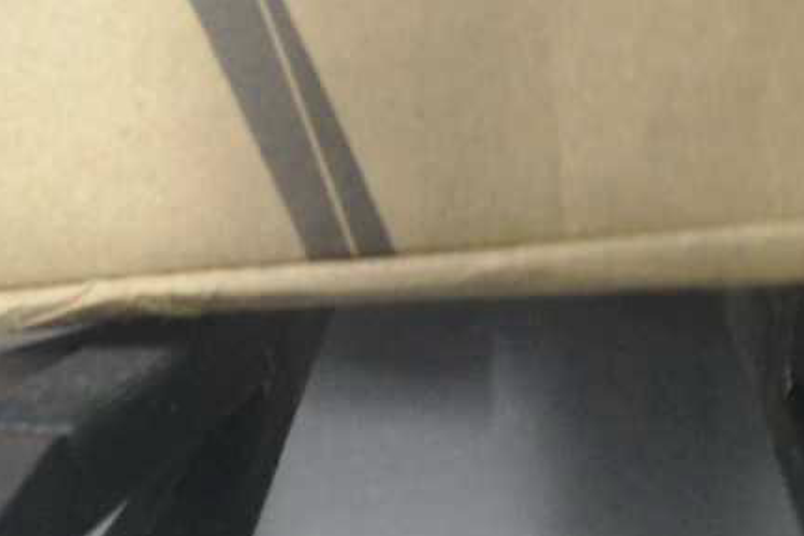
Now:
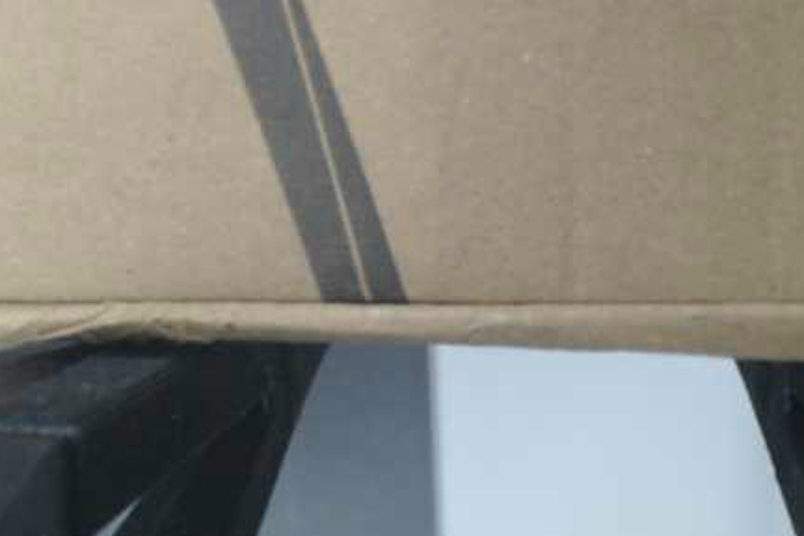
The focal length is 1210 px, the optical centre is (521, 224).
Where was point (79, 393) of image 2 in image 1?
on the gripper
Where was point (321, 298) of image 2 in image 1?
moved
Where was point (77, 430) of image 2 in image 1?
on the gripper
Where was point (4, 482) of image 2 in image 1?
on the gripper
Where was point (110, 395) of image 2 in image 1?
on the gripper
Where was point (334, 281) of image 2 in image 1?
moved
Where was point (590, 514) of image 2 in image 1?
out of view
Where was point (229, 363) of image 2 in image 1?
on the gripper
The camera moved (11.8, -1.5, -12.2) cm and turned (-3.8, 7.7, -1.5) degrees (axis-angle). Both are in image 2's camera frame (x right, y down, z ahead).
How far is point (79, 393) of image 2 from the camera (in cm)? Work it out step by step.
Same point in image 1: it moves with the camera, so can't triangulate
Depth ≈ 9.5 cm
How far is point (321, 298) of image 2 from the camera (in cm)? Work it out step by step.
Same point in image 1: it moved, so can't triangulate
Depth ≈ 9.7 cm
